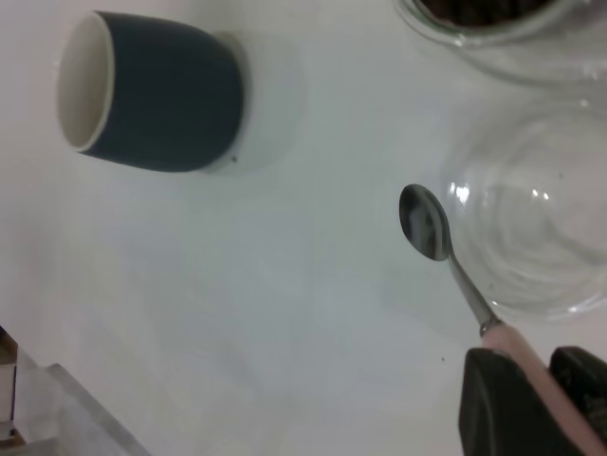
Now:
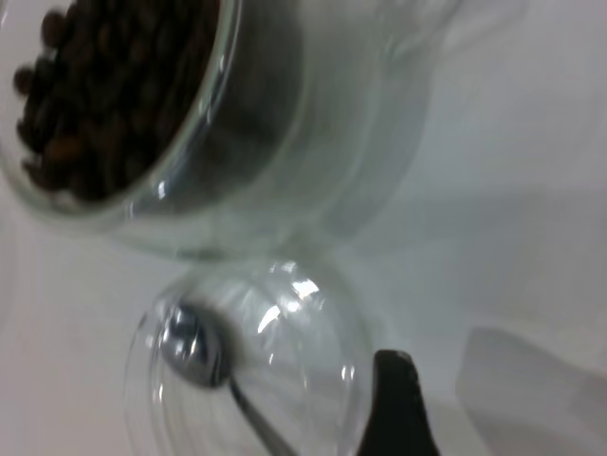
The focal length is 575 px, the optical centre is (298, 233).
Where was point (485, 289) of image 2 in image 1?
out of view
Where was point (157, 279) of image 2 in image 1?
[436, 111]
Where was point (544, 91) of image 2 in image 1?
out of view
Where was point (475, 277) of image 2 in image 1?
out of view
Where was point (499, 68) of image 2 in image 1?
out of view
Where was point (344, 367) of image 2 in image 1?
out of view
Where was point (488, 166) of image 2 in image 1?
out of view
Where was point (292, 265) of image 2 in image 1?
[585, 99]
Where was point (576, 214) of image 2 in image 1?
out of view
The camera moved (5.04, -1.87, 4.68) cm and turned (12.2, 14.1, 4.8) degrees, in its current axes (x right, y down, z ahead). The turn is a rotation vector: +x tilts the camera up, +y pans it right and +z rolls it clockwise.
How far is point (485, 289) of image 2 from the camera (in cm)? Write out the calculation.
Same point in image 1: out of view, so can't triangulate
Depth ≈ 16.4 cm
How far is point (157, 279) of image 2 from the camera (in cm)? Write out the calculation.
Same point in image 1: (436, 111)
Lens distortion: small
Corrected for the turn = (436, 111) rotated by (-12.2, -14.1, -4.8) degrees = (285, 232)
Parallax in x = 285 - 157 = 128 px
Pixels from centre = 285 - 298 = -13 px
Depth = (focal length * move right - pixels from centre * move ahead) / parallax = (575 * 5.04 - (-13) * 4.68) / 128 = (2898 - (-60.84)) / 128 = 2958.84 / 128 = 23.1 cm
